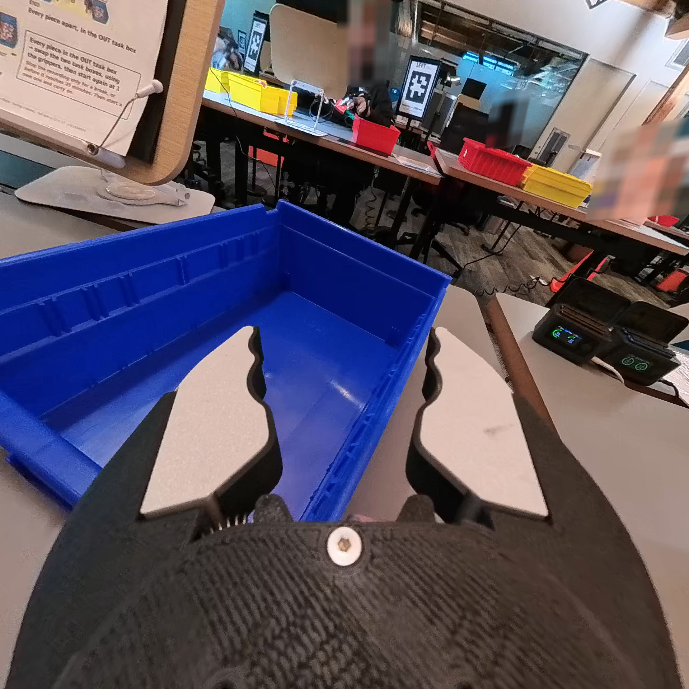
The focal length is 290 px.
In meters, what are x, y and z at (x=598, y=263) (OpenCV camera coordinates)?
(1.524, -0.484, 1.735)

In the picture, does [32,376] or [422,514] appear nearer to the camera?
[422,514]

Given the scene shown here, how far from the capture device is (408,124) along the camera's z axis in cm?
211.8

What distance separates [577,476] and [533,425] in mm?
15

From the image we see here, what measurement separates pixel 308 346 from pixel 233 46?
2.348m

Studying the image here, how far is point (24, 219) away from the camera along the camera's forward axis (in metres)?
0.348

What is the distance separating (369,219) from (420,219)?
3.085 ft

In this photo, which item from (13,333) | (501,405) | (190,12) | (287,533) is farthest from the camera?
(190,12)

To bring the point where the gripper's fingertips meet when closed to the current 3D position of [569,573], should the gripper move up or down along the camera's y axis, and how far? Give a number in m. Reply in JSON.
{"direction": "down", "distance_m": 0.048}

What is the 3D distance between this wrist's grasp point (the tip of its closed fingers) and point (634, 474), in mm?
337

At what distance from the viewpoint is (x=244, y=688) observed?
0.037 meters

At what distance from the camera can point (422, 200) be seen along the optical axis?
1814mm

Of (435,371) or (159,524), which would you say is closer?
(159,524)

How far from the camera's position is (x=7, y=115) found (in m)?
0.292

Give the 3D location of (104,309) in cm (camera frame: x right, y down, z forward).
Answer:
(-17.0, -2.5, 20.5)

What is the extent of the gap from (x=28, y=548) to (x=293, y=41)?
5.527ft

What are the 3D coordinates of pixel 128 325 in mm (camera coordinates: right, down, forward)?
(-168, -15, 225)

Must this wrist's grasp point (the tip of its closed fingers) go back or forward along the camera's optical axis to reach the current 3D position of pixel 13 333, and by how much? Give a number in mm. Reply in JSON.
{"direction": "forward", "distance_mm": 22}

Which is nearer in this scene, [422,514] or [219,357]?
[422,514]

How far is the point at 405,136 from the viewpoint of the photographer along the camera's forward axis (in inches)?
99.42

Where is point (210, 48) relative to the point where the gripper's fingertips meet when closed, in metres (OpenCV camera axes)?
(-0.132, -0.284, 0.141)

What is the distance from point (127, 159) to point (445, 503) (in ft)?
1.391

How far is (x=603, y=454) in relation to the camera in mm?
288

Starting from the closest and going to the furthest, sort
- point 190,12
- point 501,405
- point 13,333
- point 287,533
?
point 287,533 < point 501,405 < point 13,333 < point 190,12

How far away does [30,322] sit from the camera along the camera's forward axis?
0.171m

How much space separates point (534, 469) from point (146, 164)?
41.6 centimetres

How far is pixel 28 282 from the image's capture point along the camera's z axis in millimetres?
165
